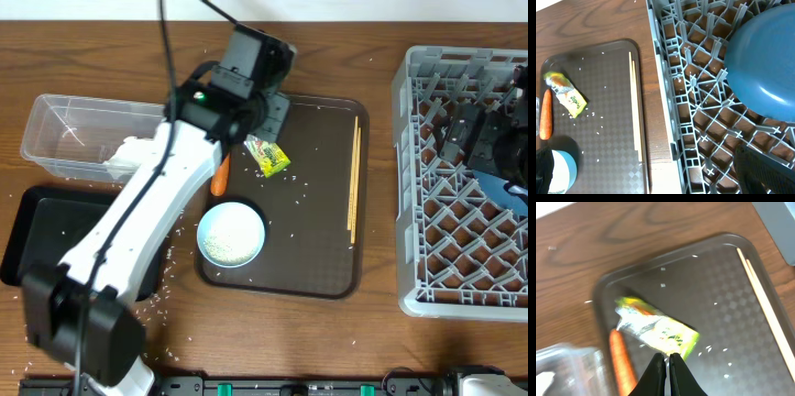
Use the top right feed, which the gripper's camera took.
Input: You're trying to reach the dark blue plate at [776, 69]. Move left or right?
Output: Right
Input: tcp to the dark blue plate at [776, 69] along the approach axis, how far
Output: 18.3 centimetres
